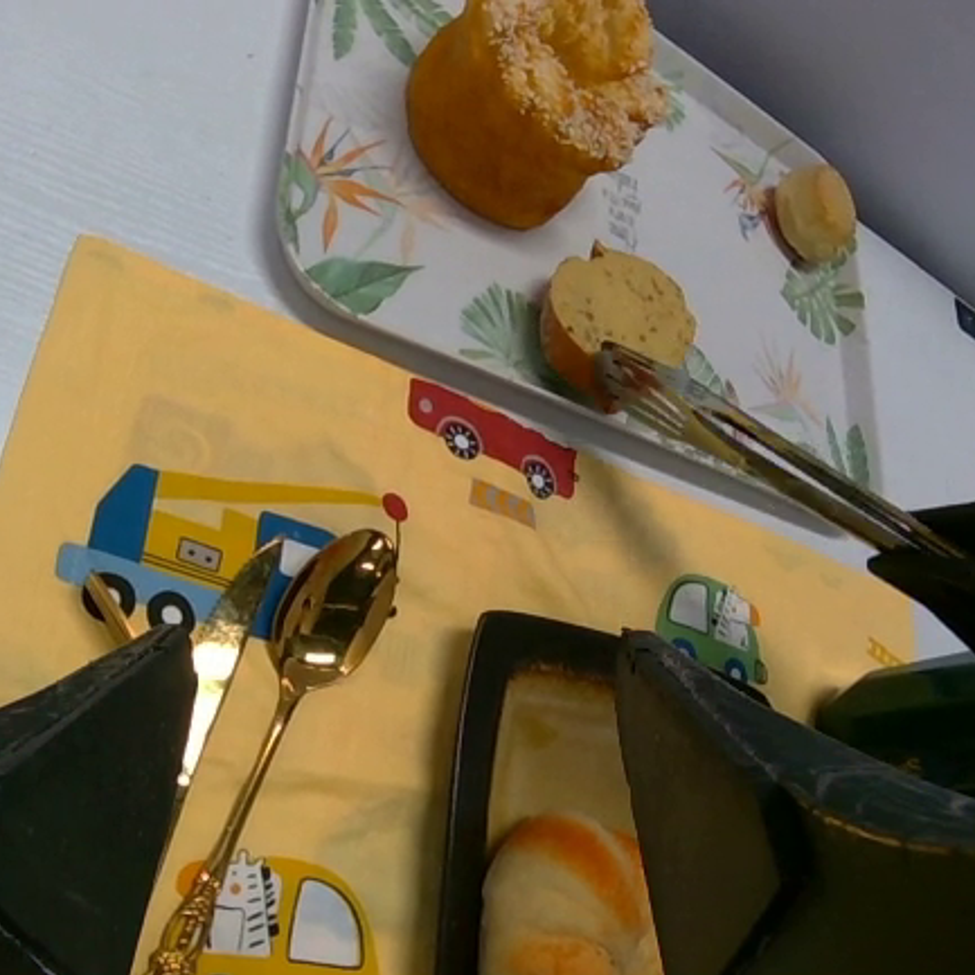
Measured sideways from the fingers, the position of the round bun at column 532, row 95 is 47 millimeters to the right.
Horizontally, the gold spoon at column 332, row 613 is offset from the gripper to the left.
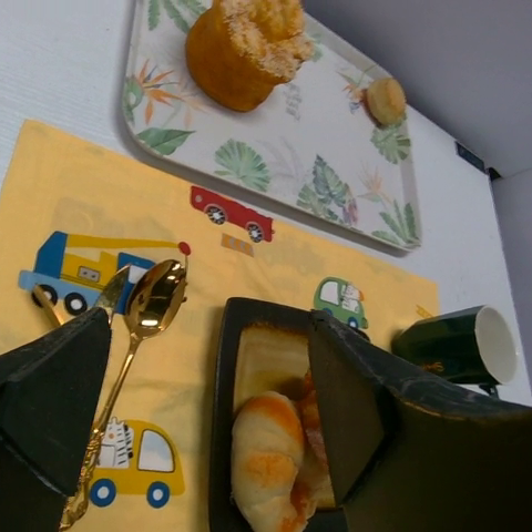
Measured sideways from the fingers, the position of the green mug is 252 millimeters to the right.
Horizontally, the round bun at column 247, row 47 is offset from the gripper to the right.
